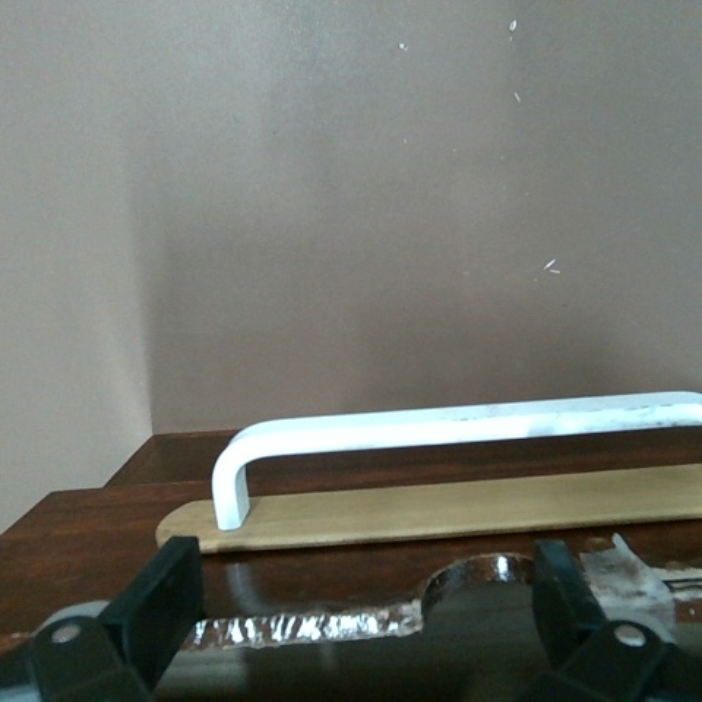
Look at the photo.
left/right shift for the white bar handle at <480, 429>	right: 1.3 in
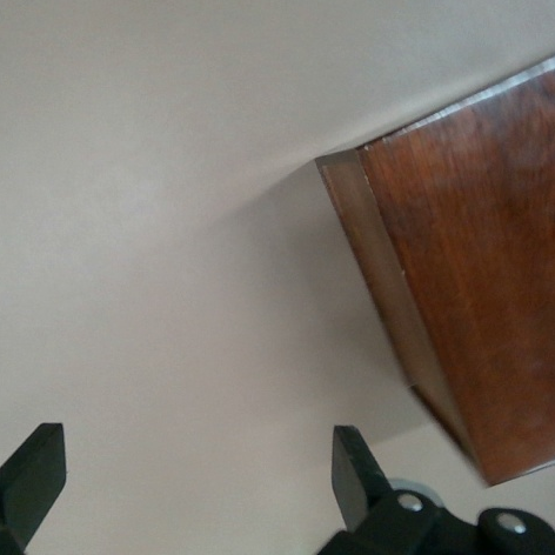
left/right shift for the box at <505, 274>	right: 9.8 in
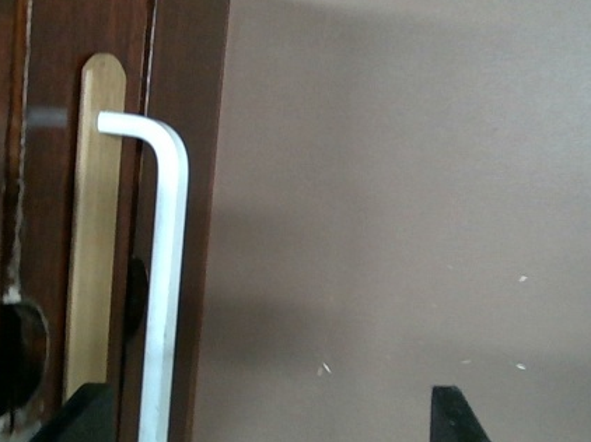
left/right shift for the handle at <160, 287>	left: 1.6 in
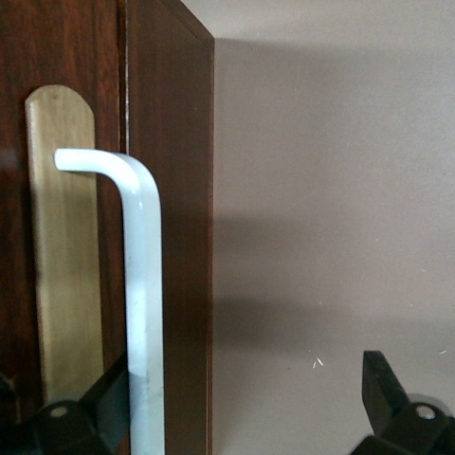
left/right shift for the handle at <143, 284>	left: 1.3 in
